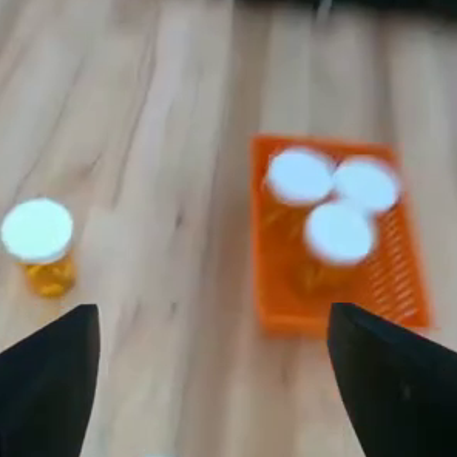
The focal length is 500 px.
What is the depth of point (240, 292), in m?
0.380
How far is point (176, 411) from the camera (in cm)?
33.1
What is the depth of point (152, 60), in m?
0.512
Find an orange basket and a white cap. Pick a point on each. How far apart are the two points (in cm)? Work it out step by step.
Orange basket: pixel (388, 289), depth ≈ 36.5 cm
White cap: pixel (37, 224), depth ≈ 32.1 cm
Difference in the image plane ≈ 24.9 cm
Depth difference = 36.5 − 32.1 = 4.4 cm
Distance = √(difference in the image plane² + depth difference²) = √(24.9² + 4.4²) = 25.3 cm
